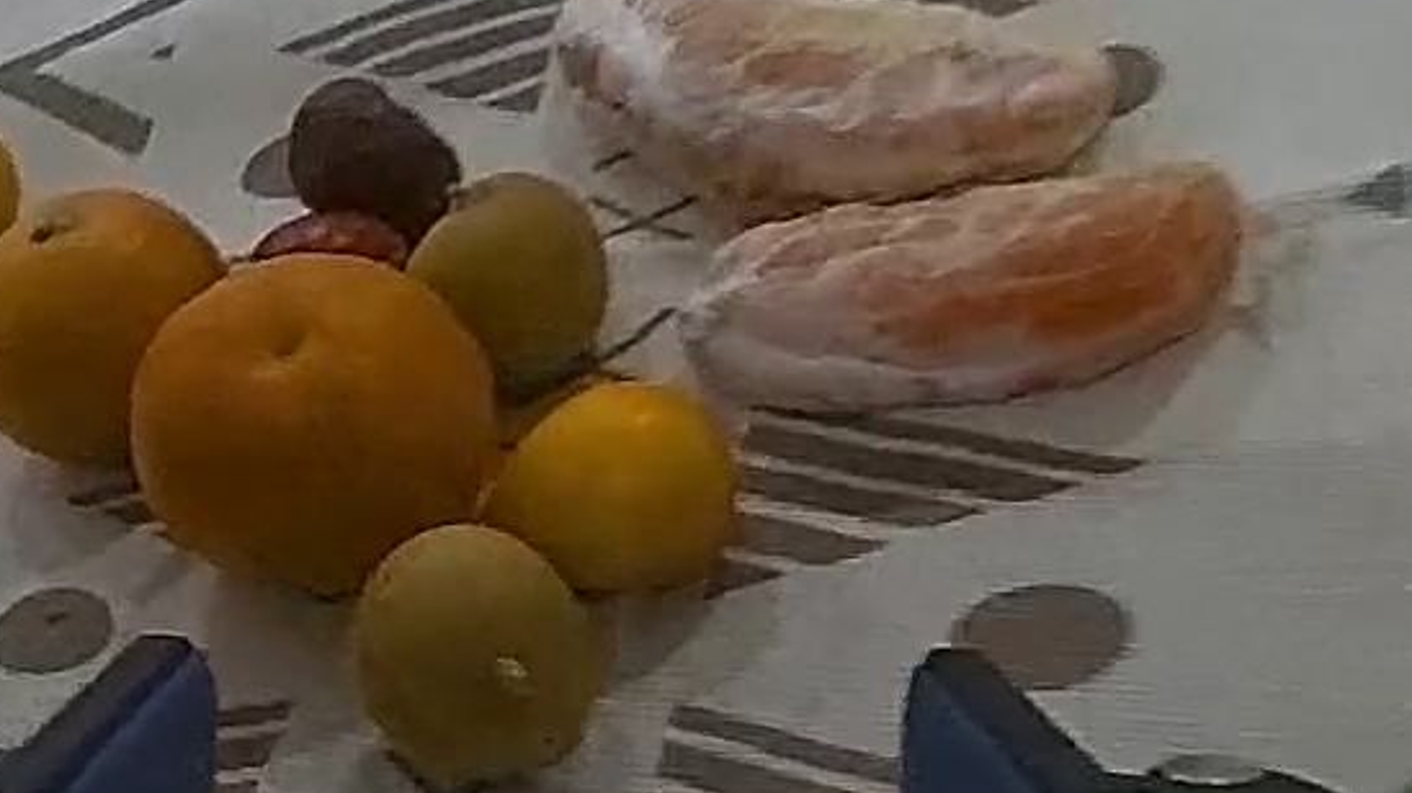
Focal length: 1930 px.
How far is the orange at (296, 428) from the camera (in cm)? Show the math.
True size ≈ 4.3 cm
Edges: (158, 518), (459, 323)
Apparent size = √((459 − 158)² + (518 − 323)²) = 359 px
Distance from the camera = focal length × true size / apparent size = 1930 × 4.3 / 359 = 23.1 cm
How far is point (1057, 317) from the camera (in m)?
0.21
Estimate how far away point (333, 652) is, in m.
0.23
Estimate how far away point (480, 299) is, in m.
0.24
